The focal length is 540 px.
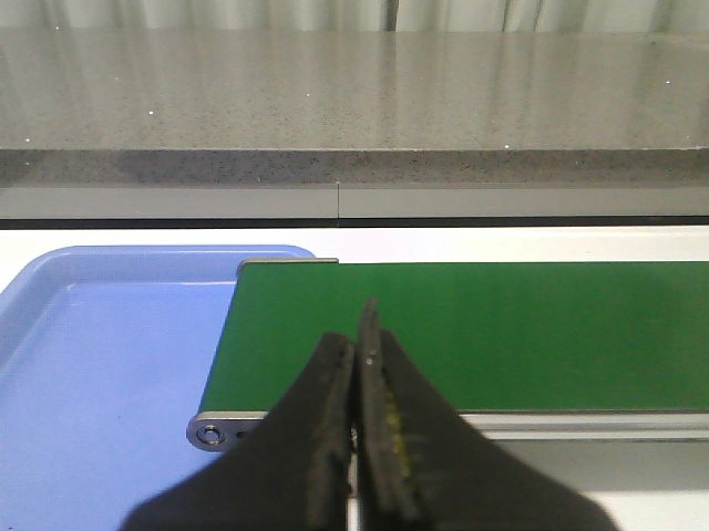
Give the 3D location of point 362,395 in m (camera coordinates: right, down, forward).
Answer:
(0.001, 0.027, 0.094)

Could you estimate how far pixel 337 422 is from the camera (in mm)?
83

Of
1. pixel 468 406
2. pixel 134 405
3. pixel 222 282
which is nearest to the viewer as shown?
pixel 468 406

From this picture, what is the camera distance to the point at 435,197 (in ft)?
1.978

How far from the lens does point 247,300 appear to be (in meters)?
0.392

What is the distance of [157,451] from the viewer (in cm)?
35.8

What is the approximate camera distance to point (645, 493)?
342 mm

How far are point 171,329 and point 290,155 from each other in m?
0.214

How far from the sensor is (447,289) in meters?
0.406

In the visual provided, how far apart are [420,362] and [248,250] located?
0.234 m

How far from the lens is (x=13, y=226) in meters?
0.600

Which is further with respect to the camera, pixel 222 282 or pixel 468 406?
pixel 222 282

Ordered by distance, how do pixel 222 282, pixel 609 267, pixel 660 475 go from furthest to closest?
1. pixel 222 282
2. pixel 609 267
3. pixel 660 475

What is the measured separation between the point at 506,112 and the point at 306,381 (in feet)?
2.079

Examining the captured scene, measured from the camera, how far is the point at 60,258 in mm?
501

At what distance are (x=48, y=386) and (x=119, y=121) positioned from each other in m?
0.332

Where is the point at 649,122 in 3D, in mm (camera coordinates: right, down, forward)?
(341, -138, 635)

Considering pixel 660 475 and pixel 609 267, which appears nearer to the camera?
pixel 660 475

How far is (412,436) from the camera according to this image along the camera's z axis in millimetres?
74

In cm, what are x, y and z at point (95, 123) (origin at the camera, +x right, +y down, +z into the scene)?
(-29.3, -13.3, 61.7)

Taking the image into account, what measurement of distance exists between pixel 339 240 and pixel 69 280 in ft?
0.874

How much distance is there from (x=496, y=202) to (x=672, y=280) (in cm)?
22.2

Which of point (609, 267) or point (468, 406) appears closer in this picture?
point (468, 406)
